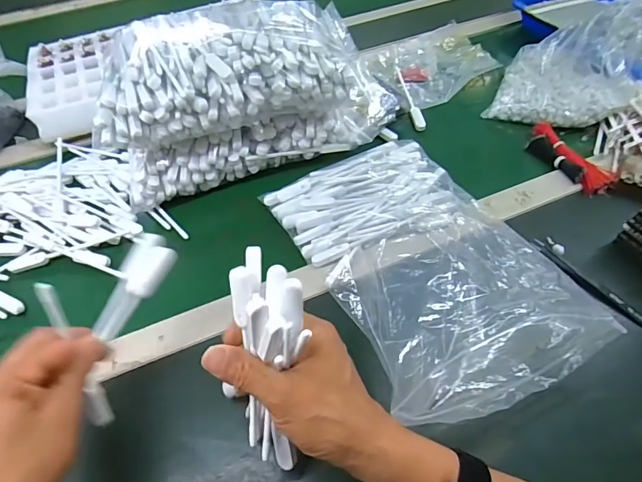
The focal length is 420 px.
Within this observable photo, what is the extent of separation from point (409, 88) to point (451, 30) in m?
0.188

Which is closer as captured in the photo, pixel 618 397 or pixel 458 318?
pixel 458 318

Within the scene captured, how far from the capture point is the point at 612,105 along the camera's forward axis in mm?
569

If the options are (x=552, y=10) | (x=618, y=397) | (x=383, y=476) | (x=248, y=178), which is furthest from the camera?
(x=552, y=10)

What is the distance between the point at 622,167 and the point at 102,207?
2.136 feet

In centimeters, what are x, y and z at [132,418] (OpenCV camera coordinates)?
(-18.6, 17.4, 41.4)

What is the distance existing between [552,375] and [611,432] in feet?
0.232

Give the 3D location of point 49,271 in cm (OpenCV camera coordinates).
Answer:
(-31.5, 3.5, 48.9)

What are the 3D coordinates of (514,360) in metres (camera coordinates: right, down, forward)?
(0.178, 0.110, 0.387)

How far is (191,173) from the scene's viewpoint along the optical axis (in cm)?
52.1

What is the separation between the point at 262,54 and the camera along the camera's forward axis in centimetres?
46.0

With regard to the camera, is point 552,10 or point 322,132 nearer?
point 322,132

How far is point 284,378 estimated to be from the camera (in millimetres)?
286

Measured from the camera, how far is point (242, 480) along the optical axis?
1.129 feet

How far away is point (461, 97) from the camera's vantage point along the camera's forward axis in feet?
2.167

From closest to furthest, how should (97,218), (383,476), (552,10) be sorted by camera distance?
(383,476), (97,218), (552,10)

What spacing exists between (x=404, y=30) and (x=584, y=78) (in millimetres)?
339

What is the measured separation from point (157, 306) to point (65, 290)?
10.5cm

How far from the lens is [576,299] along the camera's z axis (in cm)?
37.2

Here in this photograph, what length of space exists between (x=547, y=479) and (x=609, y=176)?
1.189 feet

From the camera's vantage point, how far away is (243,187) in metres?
0.567

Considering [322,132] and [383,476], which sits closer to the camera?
[383,476]

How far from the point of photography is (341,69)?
1.525 feet
